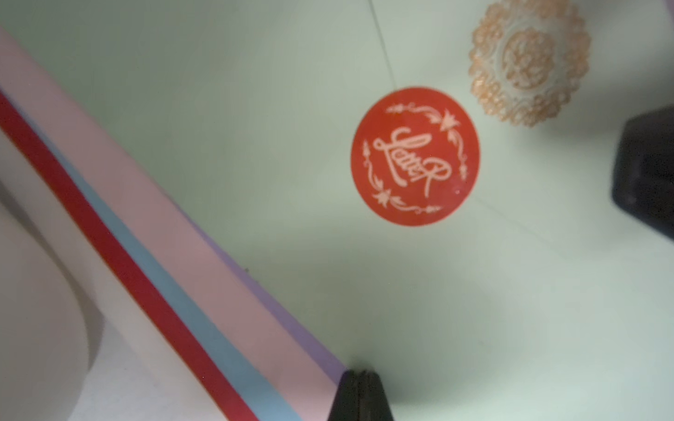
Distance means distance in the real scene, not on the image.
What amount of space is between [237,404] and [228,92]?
89mm

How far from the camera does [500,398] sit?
92 mm

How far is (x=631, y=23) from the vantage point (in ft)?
0.213

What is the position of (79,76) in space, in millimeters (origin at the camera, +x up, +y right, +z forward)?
(31, -62, 82)

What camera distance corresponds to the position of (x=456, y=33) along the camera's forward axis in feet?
0.228

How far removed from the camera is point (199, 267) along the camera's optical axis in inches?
3.65

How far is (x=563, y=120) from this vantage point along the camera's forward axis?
71 millimetres

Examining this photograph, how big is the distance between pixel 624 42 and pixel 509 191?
0.040 meters

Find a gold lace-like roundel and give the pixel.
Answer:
(530, 51)

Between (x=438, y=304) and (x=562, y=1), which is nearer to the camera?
(x=562, y=1)

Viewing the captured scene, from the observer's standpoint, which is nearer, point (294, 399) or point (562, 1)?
point (562, 1)

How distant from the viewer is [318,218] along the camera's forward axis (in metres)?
0.086

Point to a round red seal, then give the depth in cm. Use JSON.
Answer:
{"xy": [415, 156], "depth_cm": 7.8}

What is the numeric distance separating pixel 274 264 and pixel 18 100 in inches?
2.86

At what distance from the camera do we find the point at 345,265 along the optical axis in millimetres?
88

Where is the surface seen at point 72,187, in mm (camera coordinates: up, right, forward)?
(6, -69, 90)

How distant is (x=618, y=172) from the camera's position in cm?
5.8
